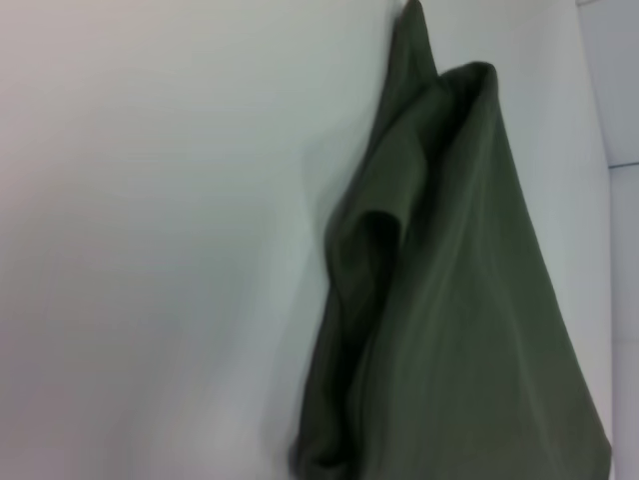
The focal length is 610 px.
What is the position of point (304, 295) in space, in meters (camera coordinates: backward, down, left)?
(-0.202, 0.017, 0.003)

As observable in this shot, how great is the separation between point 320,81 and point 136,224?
4.40 inches

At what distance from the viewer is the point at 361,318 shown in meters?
0.22

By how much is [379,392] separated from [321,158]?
0.09 meters

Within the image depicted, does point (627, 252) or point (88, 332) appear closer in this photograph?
point (88, 332)

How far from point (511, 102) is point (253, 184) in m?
0.39

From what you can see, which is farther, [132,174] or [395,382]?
[395,382]

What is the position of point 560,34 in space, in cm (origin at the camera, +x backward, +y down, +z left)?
(-80.4, -27.4, -32.4)

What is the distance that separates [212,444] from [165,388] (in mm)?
23

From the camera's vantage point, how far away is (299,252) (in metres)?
0.20

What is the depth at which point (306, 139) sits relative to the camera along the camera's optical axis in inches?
8.41

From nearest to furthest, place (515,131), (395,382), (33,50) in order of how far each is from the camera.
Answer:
(33,50) → (395,382) → (515,131)

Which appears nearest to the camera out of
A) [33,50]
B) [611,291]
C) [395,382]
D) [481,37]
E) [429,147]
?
[33,50]

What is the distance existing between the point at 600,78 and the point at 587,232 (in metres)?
0.36

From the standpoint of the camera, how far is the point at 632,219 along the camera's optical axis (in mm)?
1160

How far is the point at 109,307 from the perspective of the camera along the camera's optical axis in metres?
0.13

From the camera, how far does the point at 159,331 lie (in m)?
0.14

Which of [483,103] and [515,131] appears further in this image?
[515,131]

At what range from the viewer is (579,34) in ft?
3.22

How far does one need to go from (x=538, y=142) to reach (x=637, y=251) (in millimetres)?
647

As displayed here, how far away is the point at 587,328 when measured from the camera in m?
0.79

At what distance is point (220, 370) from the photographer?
0.530 feet

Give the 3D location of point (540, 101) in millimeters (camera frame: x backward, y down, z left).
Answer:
(-634, -147, -235)
